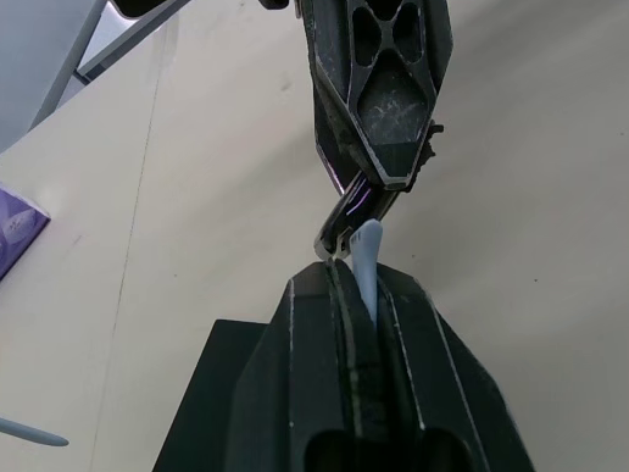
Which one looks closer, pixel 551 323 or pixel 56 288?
pixel 551 323

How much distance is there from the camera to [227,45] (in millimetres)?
468

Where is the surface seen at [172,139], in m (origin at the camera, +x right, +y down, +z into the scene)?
(-0.123, -0.083, 0.413)

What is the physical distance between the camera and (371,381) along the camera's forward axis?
0.064 m

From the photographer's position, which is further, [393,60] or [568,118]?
[568,118]

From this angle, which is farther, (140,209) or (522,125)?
(140,209)

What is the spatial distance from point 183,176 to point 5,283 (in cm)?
22.2

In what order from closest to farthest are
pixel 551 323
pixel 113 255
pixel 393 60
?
pixel 393 60
pixel 551 323
pixel 113 255

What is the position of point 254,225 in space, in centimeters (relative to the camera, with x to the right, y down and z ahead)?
(-3.5, -0.6, 27.4)

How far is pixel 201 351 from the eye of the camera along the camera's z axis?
239 mm

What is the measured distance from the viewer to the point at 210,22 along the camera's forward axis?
53.6cm

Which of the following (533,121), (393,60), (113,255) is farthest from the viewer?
(113,255)

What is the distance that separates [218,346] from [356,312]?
0.563ft

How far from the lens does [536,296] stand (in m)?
0.156

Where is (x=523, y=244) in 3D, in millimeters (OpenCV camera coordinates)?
(74, 3, 170)

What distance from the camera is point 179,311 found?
0.268 m

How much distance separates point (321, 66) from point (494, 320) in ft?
0.353

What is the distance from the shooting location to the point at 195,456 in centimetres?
19.9

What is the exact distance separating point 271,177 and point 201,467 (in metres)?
0.164

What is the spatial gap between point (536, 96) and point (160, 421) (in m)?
0.227

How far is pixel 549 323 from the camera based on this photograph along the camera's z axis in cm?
14.9

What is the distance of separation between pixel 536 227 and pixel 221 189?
0.675 ft

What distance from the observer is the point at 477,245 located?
7.08 inches
